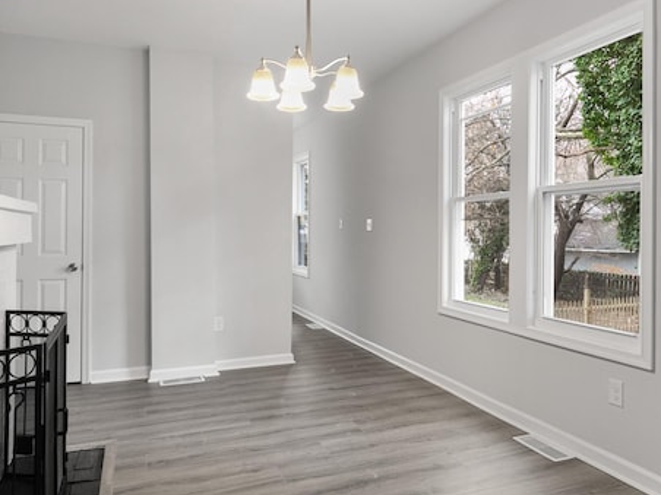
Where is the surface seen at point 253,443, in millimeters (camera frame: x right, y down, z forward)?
(-428, 1097, 3086)

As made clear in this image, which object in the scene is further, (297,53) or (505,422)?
(505,422)

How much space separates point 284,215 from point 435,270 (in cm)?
149

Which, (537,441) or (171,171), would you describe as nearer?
(537,441)

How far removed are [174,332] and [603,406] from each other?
3.17 metres

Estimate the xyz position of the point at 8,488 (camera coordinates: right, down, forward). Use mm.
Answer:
(-1240, 928, 2162)

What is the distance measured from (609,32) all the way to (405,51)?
1912 mm

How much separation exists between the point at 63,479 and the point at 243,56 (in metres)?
3.34

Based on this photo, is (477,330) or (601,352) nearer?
(601,352)

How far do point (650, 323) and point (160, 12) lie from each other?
3.45 meters

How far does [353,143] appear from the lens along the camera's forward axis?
567 cm

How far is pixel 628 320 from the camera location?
2.66m

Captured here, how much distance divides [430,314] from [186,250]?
205cm

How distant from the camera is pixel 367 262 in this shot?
5408 millimetres

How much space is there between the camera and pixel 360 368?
184 inches

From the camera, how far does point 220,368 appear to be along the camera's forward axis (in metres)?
4.71

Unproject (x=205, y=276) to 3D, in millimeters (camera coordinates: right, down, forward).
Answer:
(-1032, 238, 4524)

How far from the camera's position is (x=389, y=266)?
496 cm

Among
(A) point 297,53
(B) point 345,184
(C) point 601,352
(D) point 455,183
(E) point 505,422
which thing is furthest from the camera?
(B) point 345,184

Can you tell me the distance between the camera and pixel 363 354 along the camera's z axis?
5.21m

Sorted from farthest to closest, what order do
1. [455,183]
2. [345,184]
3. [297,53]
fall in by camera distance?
[345,184] > [455,183] > [297,53]

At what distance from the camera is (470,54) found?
12.3 ft

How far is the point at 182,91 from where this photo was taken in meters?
4.38
